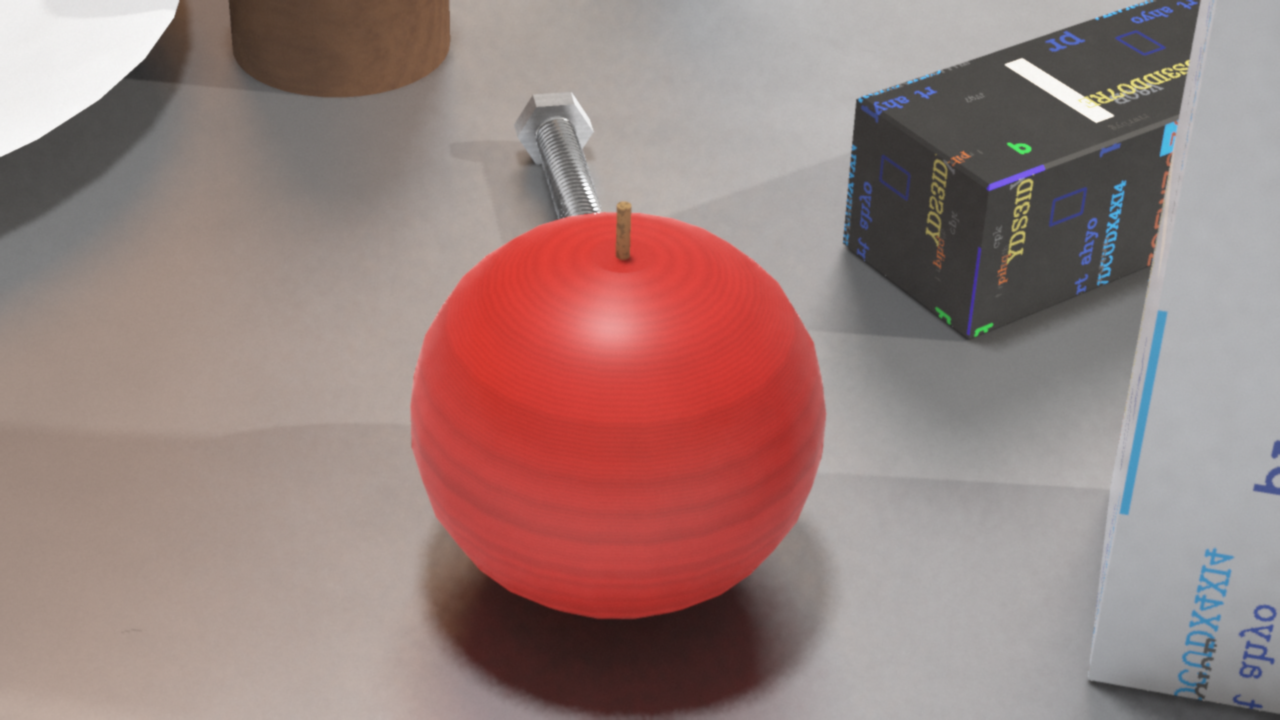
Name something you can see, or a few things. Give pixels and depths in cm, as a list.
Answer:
- bolt (560, 150): 54.6 cm

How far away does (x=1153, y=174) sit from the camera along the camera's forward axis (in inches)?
20.41

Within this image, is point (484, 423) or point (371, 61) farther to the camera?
point (371, 61)

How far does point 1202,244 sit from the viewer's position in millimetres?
371

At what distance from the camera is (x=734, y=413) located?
399 mm

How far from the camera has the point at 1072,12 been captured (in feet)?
2.078

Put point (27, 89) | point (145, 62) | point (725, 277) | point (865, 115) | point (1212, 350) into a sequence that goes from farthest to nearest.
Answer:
point (145, 62)
point (27, 89)
point (865, 115)
point (725, 277)
point (1212, 350)

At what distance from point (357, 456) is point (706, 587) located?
0.301ft

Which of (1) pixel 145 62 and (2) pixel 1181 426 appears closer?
(2) pixel 1181 426

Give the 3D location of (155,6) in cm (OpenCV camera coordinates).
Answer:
(-11.7, -8.6, 58.1)

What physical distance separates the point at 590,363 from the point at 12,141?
191mm

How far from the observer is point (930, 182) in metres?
0.504

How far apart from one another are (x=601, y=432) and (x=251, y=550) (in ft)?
0.296

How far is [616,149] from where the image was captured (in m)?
0.571

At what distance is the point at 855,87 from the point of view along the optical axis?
1.961 ft

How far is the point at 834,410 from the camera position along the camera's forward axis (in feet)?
1.608

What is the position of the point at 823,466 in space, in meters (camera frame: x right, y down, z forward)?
(0.036, 0.021, 0.475)
